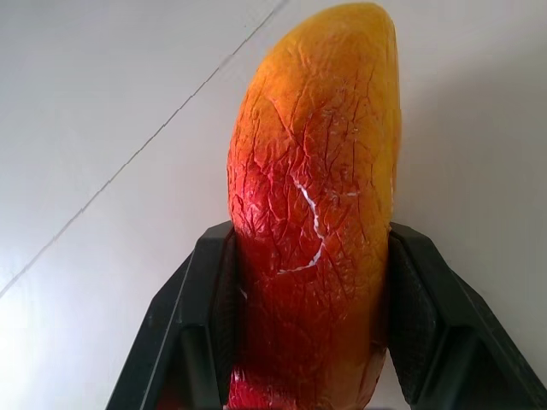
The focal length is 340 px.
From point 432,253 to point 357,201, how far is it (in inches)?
0.79

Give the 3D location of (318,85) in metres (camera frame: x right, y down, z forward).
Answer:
(0.009, -0.025, 0.071)

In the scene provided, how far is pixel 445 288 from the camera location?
64 mm

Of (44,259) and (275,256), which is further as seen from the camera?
(44,259)

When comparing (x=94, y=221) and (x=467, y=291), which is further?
(x=94, y=221)

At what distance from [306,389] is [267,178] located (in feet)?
0.15

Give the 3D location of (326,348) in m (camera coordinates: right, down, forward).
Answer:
(0.011, 0.028, 0.067)

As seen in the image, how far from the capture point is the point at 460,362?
6.1cm

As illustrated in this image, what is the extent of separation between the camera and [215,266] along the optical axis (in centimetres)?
6.7

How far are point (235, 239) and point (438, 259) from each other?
44 millimetres

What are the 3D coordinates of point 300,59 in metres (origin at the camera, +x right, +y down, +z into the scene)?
(0.006, -0.032, 0.074)

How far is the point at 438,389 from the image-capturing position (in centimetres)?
6.3

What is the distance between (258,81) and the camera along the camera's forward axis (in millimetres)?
80

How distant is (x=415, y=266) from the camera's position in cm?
6.7

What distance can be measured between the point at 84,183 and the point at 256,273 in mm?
175

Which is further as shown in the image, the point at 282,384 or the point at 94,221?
the point at 94,221

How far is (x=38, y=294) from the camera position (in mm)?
192

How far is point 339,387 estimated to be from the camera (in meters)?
0.07

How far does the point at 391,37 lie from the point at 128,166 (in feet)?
0.51

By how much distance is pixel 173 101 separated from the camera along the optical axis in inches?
7.43
